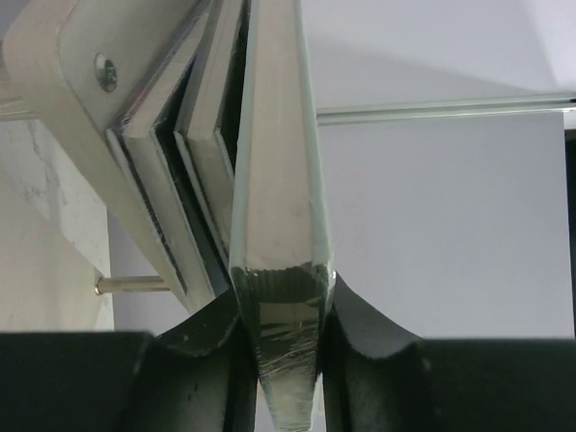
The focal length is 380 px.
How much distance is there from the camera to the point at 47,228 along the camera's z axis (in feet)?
1.627

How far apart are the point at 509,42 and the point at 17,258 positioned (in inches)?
26.71

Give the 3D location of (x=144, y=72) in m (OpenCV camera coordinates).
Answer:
(-0.057, -0.057, 0.149)

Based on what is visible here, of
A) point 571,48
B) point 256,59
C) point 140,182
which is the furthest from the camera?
point 571,48

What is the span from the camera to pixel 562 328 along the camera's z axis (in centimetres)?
75.3

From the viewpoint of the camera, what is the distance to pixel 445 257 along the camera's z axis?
0.767m

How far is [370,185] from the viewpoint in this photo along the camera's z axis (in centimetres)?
77.7

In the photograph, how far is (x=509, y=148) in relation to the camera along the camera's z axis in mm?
761

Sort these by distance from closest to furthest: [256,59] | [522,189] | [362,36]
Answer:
[256,59] < [362,36] < [522,189]

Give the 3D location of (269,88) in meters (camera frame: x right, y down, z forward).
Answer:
(-0.005, -0.035, 0.104)

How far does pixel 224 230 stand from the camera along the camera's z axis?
0.497ft

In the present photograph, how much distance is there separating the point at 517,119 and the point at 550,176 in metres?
0.136

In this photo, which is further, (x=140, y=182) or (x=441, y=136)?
(x=441, y=136)

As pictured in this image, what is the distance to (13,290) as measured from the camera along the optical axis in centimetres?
42.9

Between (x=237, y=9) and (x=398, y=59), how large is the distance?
1.398ft

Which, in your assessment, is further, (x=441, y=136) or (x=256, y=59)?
(x=441, y=136)

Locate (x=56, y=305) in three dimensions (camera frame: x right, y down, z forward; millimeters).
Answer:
(-307, 118, 499)

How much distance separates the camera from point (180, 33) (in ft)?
0.603

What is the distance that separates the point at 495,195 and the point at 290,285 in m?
0.811

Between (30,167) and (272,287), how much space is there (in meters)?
0.612

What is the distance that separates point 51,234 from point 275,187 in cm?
52.4

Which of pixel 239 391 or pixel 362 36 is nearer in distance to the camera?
pixel 239 391

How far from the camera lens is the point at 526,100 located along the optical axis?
2.406ft
